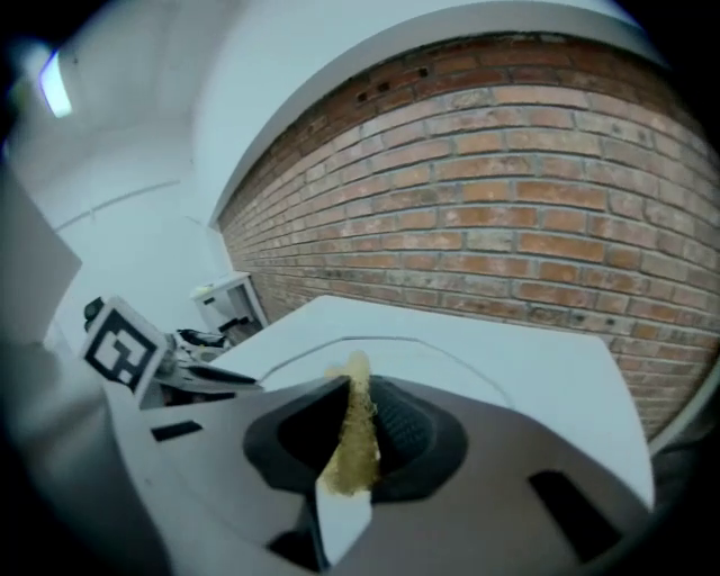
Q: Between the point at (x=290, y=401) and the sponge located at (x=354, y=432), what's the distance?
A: I'd say 0.053 meters.
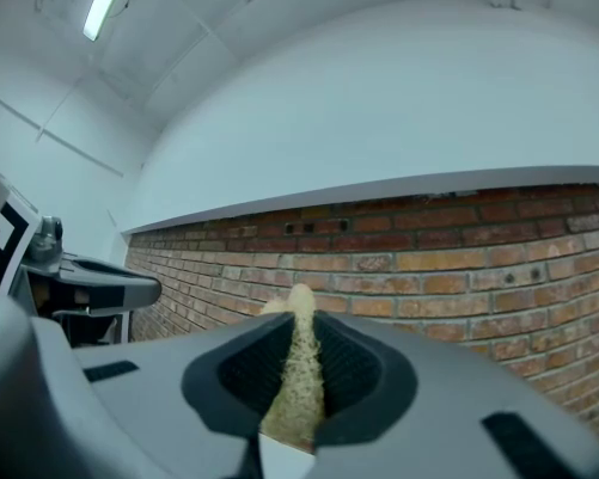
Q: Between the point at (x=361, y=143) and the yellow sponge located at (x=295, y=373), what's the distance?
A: I'd say 0.478 meters.
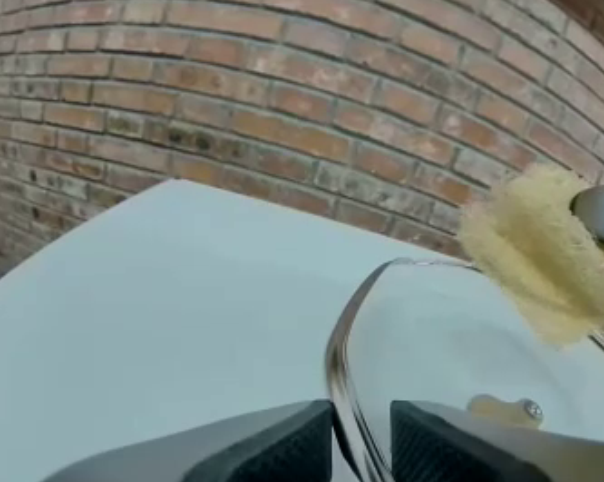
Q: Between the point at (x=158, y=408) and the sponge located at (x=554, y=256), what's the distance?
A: I'd say 0.227 meters.
